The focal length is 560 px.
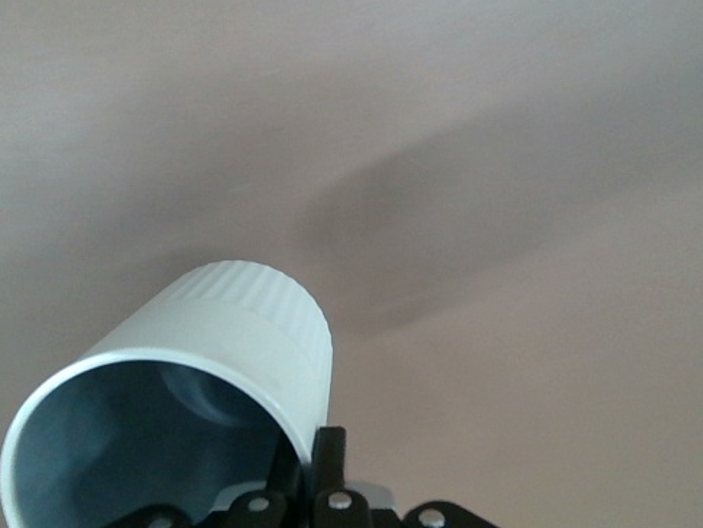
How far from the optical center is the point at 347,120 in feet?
0.943

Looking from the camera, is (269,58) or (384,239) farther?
(384,239)

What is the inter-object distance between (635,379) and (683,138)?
15.1 cm

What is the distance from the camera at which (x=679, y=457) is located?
376mm

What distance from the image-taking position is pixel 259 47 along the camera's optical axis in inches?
10.76

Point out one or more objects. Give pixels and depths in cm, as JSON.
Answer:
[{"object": "cup", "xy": [172, 434], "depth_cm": 20.0}]

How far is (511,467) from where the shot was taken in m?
0.377

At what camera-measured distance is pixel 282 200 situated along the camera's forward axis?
303 millimetres

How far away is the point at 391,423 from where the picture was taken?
361 mm

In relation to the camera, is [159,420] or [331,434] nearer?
[331,434]

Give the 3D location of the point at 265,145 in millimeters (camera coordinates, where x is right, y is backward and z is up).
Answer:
(-45, -292, 62)

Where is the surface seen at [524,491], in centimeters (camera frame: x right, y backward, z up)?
(11.8, -38.5, -15.5)

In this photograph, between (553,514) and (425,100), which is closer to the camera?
(425,100)

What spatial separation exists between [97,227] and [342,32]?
0.169 meters

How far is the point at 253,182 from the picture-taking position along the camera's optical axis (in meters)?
0.299

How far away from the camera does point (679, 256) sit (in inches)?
12.59

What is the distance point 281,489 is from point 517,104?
23.0cm
